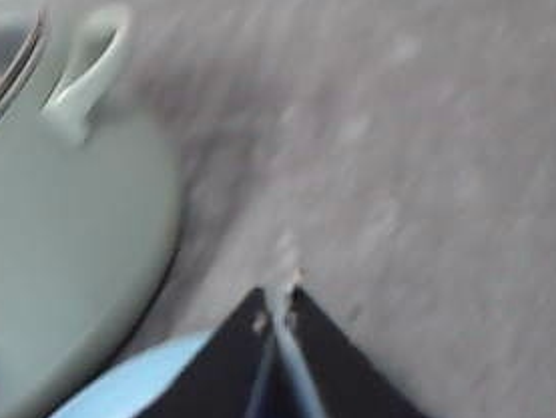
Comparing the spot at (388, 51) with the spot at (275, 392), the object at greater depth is the spot at (388, 51).
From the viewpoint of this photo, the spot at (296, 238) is 437 millimeters away.
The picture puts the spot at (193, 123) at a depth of 562 millimeters.
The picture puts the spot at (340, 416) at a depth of 94 millimeters.
